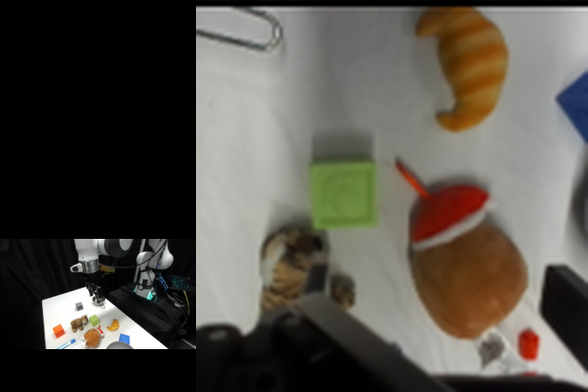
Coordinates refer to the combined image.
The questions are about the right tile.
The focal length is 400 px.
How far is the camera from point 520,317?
0.44m

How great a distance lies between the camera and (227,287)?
1.251 ft

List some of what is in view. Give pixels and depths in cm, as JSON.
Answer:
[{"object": "red pen", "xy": [410, 177], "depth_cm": 38.1}]

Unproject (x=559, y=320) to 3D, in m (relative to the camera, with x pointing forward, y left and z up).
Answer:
(0.140, -0.057, -0.043)

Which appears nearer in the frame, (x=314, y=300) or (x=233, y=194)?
(x=314, y=300)

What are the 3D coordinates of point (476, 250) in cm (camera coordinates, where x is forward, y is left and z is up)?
(34.0, -7.0, -4.6)

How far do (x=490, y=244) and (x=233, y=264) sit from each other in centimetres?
24.0

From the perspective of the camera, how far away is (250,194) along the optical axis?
0.37 m

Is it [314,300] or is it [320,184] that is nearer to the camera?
[314,300]

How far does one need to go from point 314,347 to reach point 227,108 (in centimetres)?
31.0

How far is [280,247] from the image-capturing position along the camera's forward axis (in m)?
0.35

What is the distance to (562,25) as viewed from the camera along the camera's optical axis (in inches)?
14.98

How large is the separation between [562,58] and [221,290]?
0.39 metres

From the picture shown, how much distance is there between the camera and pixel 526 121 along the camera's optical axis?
39.2cm

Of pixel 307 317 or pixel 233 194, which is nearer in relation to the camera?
pixel 307 317

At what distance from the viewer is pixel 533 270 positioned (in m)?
0.43

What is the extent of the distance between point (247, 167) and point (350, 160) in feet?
0.31

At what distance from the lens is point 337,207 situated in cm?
35.6
